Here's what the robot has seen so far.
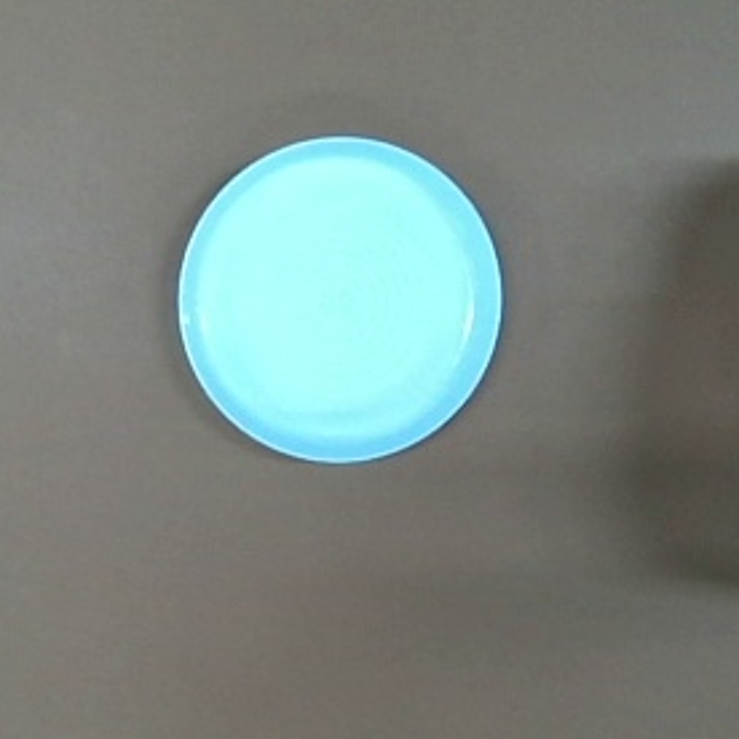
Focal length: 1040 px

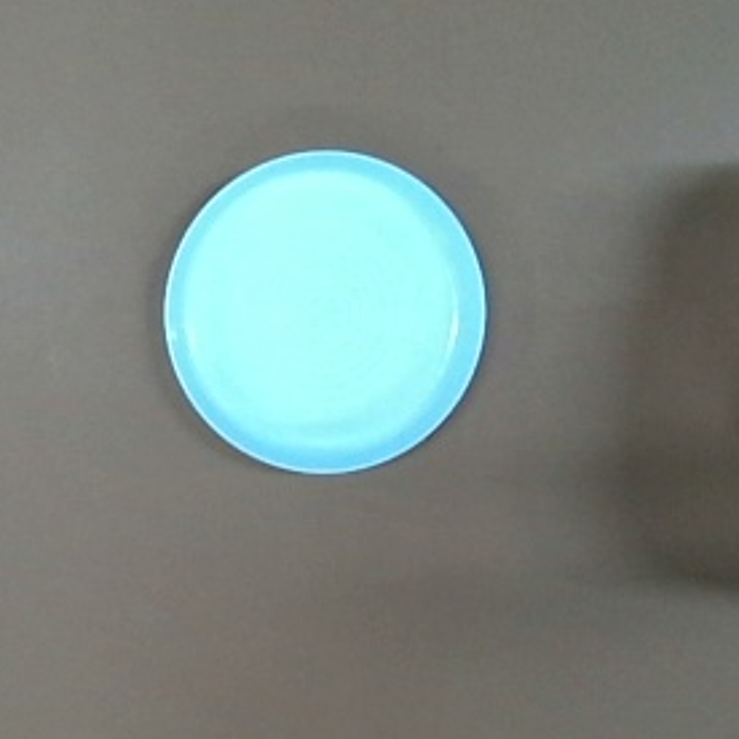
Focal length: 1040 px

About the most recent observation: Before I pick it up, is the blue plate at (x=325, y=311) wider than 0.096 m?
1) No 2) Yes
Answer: 2) Yes
